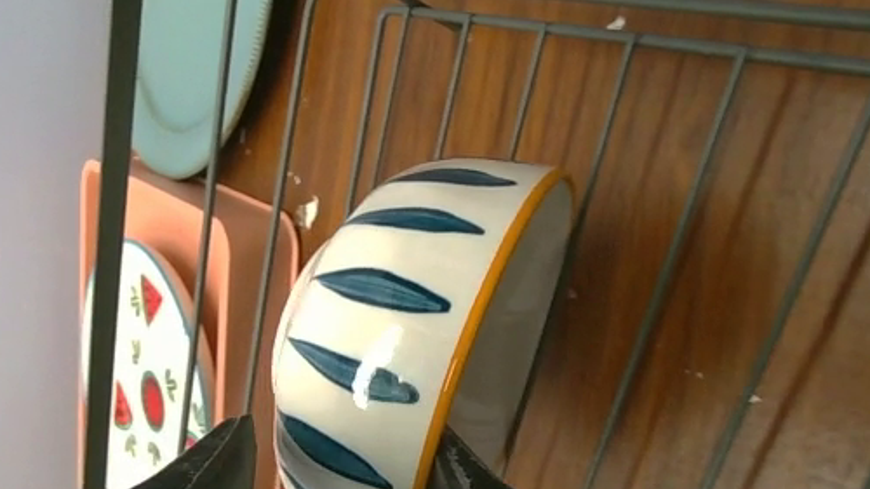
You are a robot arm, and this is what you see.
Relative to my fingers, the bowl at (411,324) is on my right.
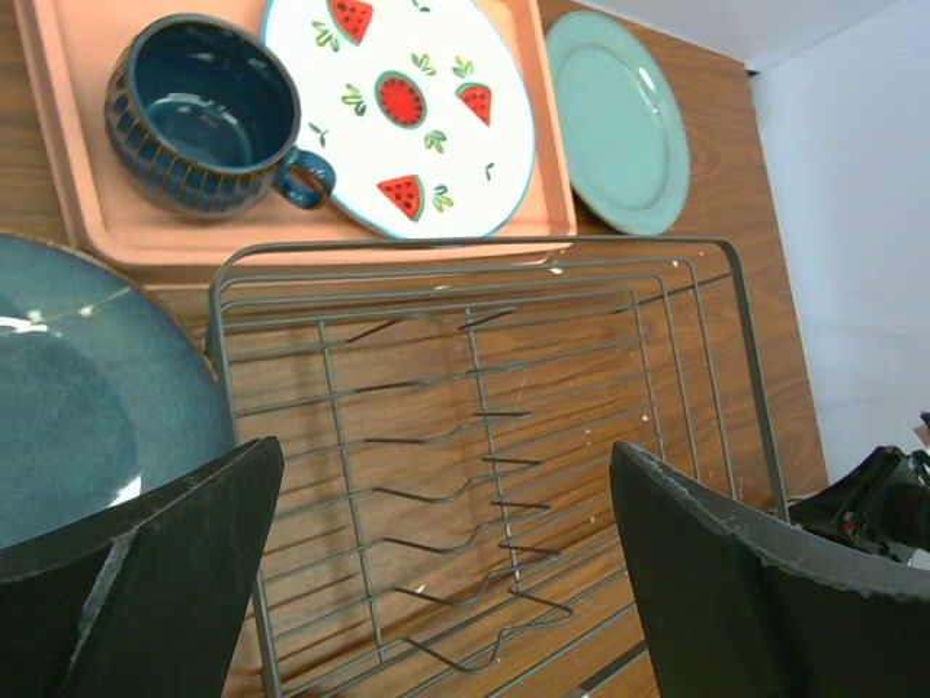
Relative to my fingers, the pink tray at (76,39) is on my left.
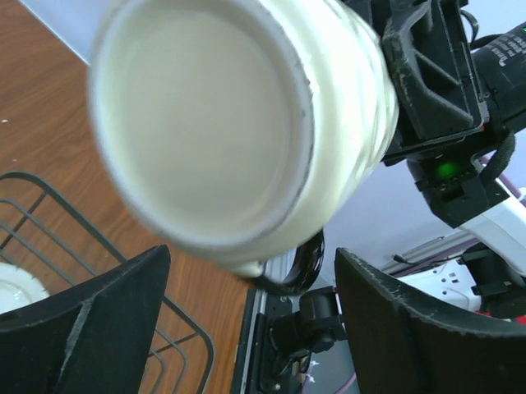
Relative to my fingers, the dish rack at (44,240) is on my left.
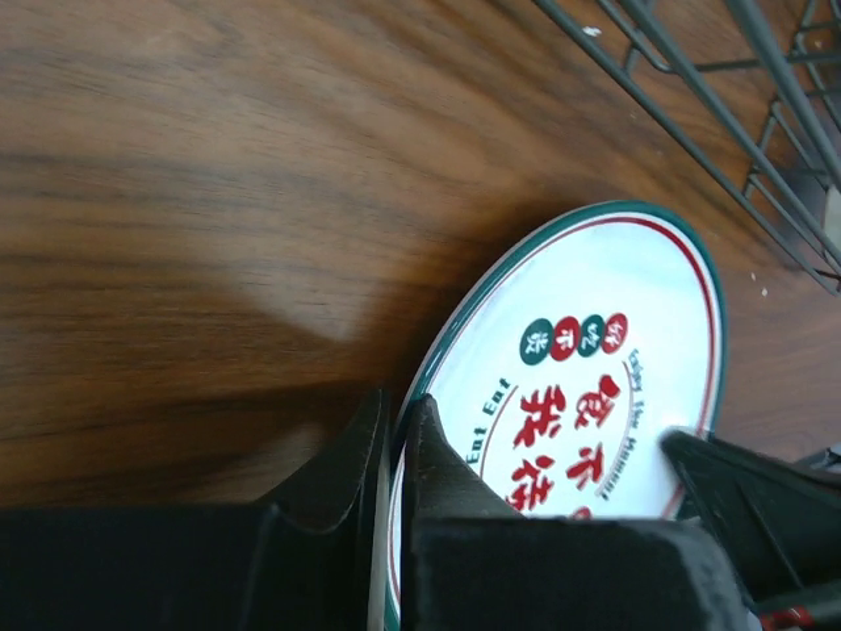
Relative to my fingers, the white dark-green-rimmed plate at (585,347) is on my right.
